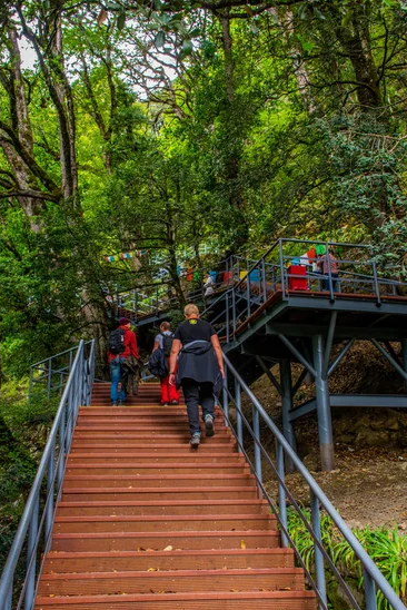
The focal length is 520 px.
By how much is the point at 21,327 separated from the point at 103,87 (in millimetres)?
14371

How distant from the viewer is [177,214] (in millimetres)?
13361

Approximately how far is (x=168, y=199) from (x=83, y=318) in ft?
14.6

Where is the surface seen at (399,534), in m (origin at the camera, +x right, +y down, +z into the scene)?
(2.27, 2.66, 5.99)

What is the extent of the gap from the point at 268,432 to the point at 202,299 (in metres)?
4.06

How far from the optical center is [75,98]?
862 inches

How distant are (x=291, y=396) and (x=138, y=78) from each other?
1571cm

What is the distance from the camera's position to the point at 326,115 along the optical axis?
11.4 m

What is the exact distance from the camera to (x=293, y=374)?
1579 cm

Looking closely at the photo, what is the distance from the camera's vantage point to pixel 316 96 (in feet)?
39.4

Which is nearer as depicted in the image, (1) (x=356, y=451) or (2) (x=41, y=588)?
(2) (x=41, y=588)

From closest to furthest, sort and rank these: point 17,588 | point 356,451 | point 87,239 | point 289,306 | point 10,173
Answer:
point 17,588 → point 289,306 → point 356,451 → point 87,239 → point 10,173

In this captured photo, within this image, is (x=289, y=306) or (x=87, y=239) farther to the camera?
(x=87, y=239)

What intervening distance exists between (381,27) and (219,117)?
572 centimetres

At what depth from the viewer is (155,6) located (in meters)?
4.30

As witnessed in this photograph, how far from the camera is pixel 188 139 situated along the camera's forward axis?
15.3 meters

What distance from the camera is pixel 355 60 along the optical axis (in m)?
12.2

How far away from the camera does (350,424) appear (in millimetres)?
12180

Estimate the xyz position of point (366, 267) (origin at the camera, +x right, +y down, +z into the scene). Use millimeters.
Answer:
(3976, -907, 12745)

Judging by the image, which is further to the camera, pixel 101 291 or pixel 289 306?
pixel 101 291

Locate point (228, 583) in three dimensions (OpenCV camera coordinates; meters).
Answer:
(0.20, 2.26, 4.18)

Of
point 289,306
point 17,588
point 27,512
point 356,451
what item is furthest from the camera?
point 356,451

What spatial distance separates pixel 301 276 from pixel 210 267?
18.9 ft
